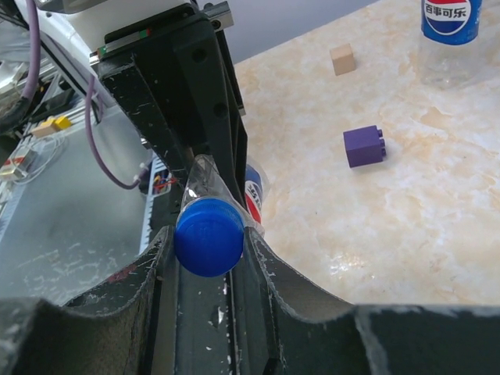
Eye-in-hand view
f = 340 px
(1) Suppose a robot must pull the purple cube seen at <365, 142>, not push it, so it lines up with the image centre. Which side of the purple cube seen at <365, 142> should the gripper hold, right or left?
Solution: left
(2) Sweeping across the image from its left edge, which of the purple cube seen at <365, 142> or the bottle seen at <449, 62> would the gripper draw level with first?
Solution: the purple cube
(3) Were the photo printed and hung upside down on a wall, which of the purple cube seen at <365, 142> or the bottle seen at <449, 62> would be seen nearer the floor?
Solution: the bottle
